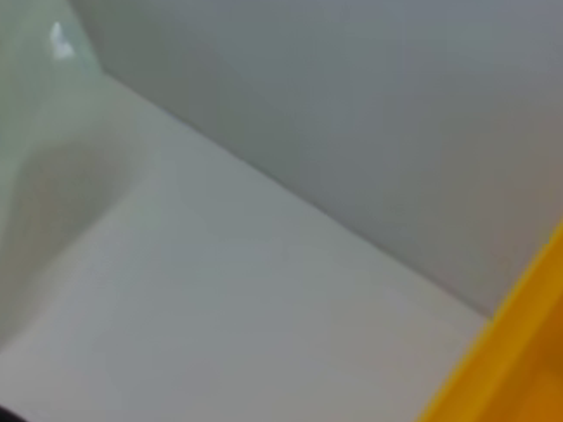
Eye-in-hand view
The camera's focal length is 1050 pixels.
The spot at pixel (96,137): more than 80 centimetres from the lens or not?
no
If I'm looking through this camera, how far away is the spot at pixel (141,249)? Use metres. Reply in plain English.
The spot at pixel (141,249) lies at roughly 0.369 metres from the camera.
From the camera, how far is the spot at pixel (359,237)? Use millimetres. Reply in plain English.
The depth of the spot at pixel (359,237) is 384 millimetres.
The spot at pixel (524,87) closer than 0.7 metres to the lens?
yes
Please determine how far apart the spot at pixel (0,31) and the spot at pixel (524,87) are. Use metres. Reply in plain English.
In the real scene, the spot at pixel (0,31) and the spot at pixel (524,87) are separated by 0.182 metres, point to point.
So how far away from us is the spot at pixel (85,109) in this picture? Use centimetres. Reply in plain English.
The distance between the lens and the spot at pixel (85,109) is 33.6 centimetres.
